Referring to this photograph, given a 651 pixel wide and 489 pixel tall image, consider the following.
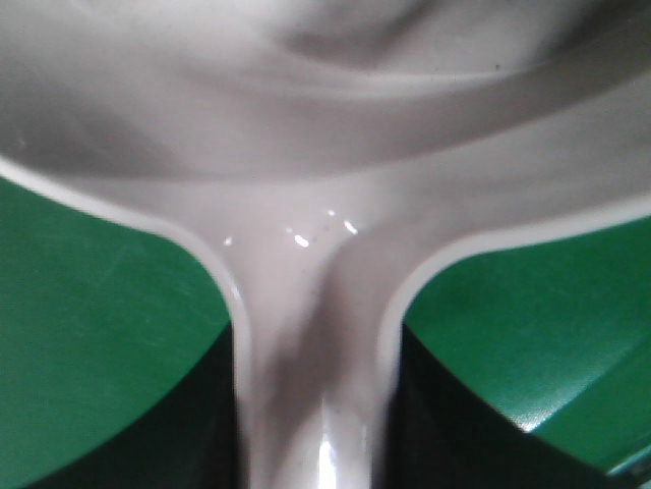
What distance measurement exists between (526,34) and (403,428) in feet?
0.318

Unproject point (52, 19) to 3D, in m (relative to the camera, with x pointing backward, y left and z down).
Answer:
(-0.132, 0.067, -0.053)

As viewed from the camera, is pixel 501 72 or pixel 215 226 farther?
pixel 501 72

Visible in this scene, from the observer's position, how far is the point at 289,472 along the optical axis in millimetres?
103

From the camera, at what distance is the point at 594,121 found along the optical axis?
0.386 ft

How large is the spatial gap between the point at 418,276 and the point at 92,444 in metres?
0.231

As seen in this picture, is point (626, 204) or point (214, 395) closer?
point (214, 395)

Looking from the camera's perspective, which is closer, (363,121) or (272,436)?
(272,436)

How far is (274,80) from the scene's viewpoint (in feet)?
0.482

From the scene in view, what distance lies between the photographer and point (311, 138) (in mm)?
147

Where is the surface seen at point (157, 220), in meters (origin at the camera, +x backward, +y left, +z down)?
(-0.118, 0.036, -0.001)

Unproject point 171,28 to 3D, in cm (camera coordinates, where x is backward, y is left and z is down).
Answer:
(-14.2, 3.9, -5.5)

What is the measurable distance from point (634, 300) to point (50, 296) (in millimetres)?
228

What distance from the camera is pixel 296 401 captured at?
83 mm

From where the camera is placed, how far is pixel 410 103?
147 mm

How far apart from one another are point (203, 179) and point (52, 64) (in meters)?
0.051

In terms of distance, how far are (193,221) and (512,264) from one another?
116 mm

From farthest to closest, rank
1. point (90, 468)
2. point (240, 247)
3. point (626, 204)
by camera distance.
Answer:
point (626, 204)
point (240, 247)
point (90, 468)

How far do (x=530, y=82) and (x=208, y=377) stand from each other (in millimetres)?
119

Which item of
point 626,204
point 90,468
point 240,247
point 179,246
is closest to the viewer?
point 90,468

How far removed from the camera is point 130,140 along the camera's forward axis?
0.142 metres

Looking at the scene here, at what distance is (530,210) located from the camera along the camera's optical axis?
0.428ft

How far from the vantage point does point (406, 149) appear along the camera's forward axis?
0.148 m
